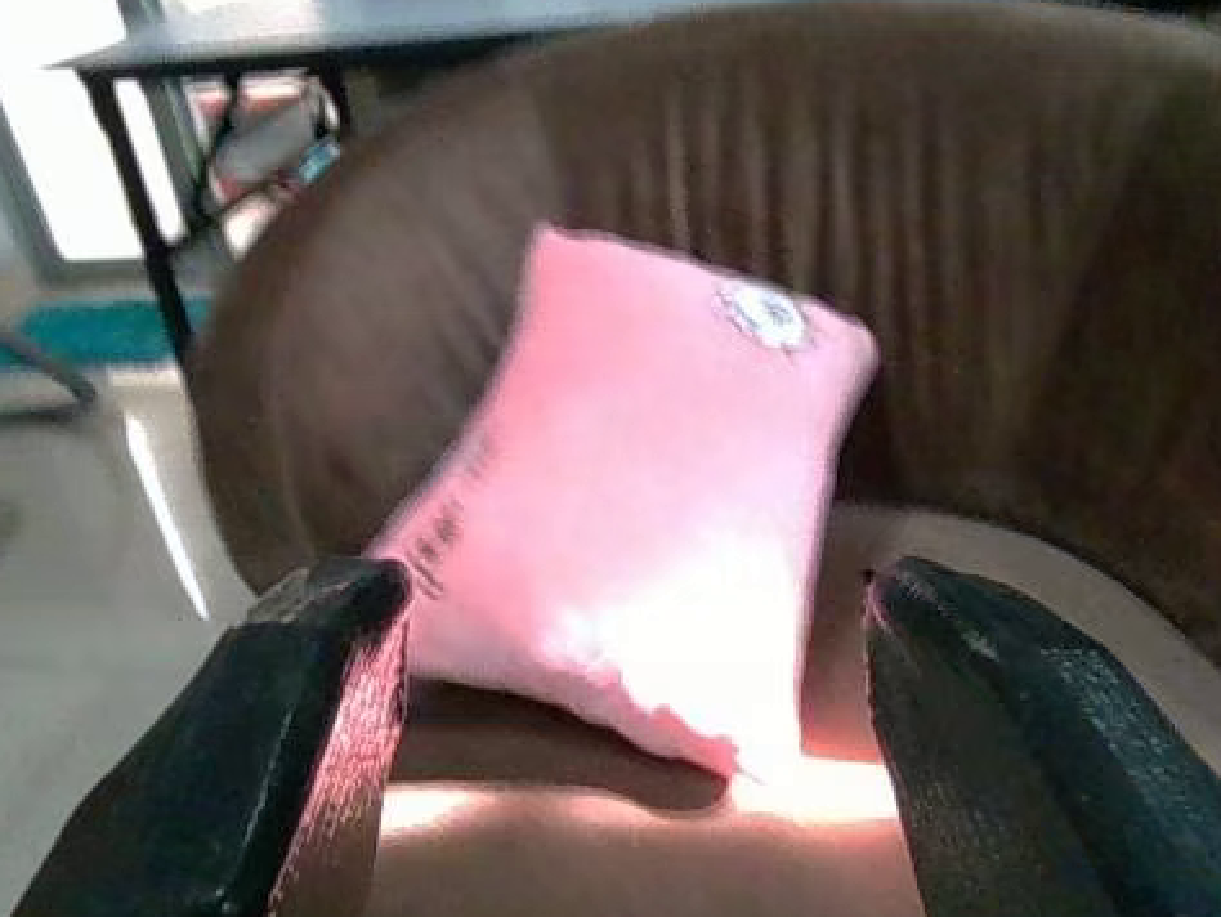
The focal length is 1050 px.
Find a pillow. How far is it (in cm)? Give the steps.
Location: (629, 490)
Opposite edges: (460, 439), (817, 556)
Apparent size = √((817 − 460)² + (556 − 439)²) = 376 px
Real size ≈ 23.8 cm
Distance from the camera = focal length × real size ÷ apparent size = 1050 × 23.8 ÷ 376 = 66.5 cm
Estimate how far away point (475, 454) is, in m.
0.66
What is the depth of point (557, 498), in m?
0.62
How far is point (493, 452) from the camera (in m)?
0.65
